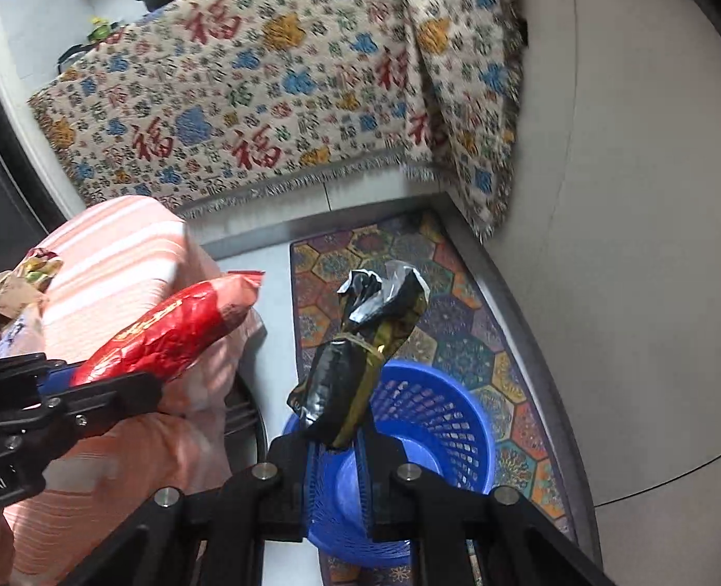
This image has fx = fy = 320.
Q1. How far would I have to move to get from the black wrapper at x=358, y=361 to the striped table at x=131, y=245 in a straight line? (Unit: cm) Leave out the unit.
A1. 33.9

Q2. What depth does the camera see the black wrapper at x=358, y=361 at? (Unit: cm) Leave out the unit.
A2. 11.3

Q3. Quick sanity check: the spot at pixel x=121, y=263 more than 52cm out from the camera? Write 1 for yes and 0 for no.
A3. 0

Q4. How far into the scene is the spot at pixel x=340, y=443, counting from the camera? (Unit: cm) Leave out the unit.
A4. 9.6

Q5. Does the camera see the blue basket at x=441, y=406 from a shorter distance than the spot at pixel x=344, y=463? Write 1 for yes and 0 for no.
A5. 1

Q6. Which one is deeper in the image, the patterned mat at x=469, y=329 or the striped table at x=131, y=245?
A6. patterned mat

